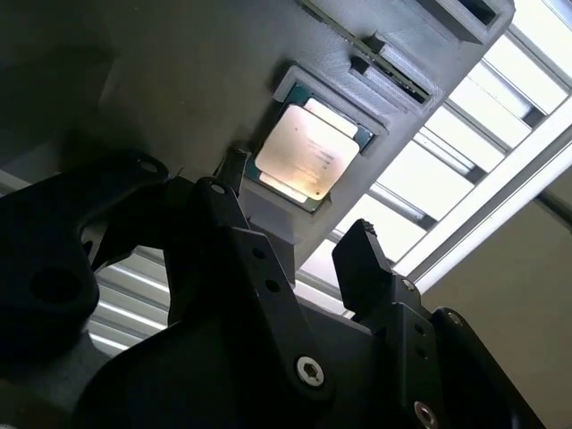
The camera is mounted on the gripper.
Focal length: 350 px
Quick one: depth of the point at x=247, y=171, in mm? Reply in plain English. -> The range from the camera to the point at x=247, y=171 is 183 mm.
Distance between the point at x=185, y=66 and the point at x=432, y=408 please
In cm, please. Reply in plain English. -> The direct distance between the point at x=185, y=66 and the point at x=432, y=408 works out to 16.4 cm.
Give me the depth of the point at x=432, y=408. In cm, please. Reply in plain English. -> The distance between the lens and the point at x=432, y=408 is 6.8 cm.
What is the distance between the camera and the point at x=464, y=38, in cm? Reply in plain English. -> The point at x=464, y=38 appears at a camera distance of 15.3 cm.
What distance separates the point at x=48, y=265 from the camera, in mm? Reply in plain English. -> Looking through the camera, the point at x=48, y=265 is about 61 mm away.
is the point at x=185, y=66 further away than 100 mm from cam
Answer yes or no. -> yes
